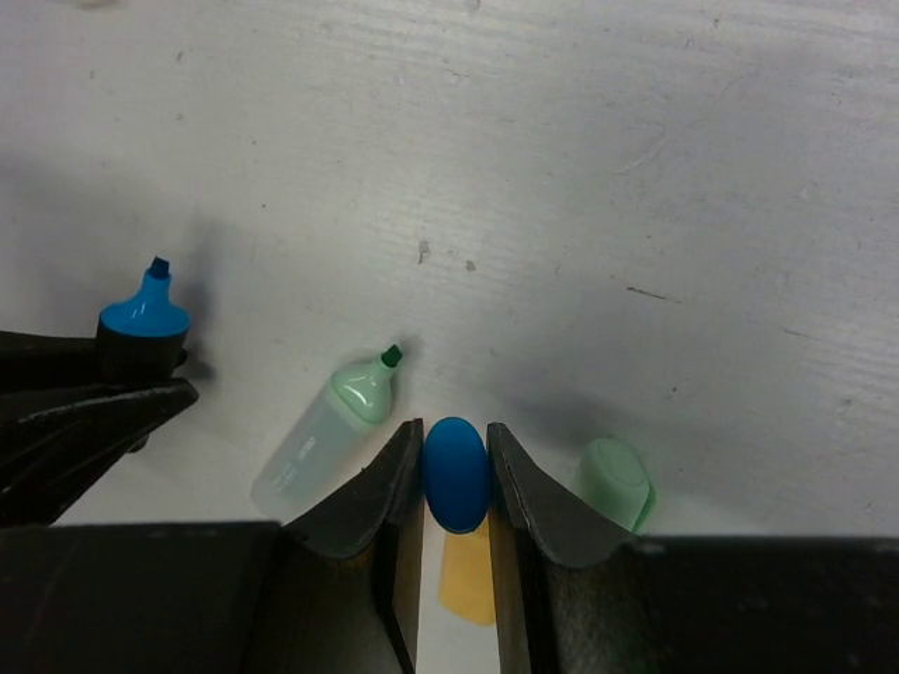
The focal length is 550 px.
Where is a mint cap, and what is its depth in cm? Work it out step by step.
Position in the image: (614, 485)
Endpoints: (582, 457), (653, 504)
Span in pixels = √((653 - 582)² + (504 - 457)²) = 85 px
Actual span ≈ 2.2 cm
Distance = focal length × actual span / span in pixels = 550 × 2.2 / 85 = 14.2 cm
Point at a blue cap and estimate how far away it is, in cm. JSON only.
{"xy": [455, 473], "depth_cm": 12.2}
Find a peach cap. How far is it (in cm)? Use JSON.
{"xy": [465, 584], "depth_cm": 17.9}
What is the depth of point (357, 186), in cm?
16.1
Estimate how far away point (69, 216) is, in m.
0.224
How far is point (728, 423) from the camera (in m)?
0.141
